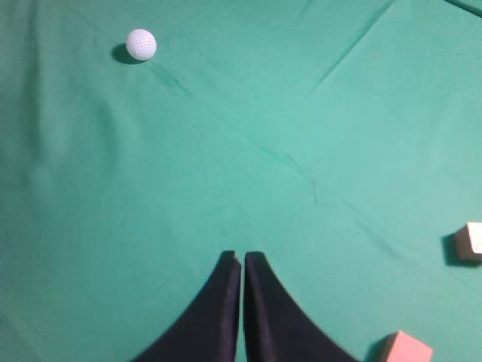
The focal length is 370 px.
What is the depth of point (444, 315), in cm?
35.9
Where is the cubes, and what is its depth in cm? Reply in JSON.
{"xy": [405, 349], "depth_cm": 31.9}
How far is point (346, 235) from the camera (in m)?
0.403
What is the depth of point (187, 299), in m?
0.377
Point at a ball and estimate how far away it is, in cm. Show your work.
Position in the image: (140, 44)
Edges: (140, 29), (140, 60)
Size in the image = 60 − 29 = 31 px
Real size ≈ 4.2 cm
Depth = focal length × real size / size in the image = 370 × 4.2 / 31 = 50.1 cm
